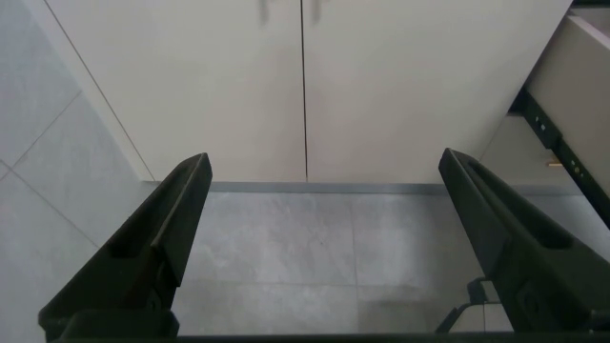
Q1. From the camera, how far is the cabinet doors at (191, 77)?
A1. Approximately 56.1 centimeters.

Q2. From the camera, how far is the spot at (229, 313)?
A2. Approximately 66.4 centimeters.

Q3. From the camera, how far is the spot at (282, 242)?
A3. Approximately 77.4 centimeters.

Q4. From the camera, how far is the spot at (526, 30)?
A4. Approximately 49.4 centimeters.

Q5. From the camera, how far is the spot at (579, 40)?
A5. Approximately 47.6 centimeters.

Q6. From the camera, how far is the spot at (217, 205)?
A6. Approximately 84.3 centimeters.

